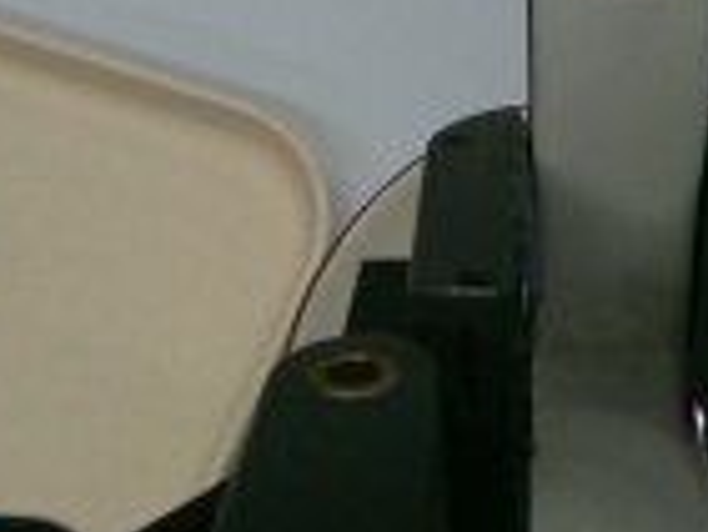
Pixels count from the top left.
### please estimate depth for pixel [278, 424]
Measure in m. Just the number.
0.07

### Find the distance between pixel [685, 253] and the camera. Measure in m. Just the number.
0.09

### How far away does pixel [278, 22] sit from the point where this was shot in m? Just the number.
0.29

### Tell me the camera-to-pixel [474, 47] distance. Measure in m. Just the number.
0.27

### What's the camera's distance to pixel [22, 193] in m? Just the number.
0.28

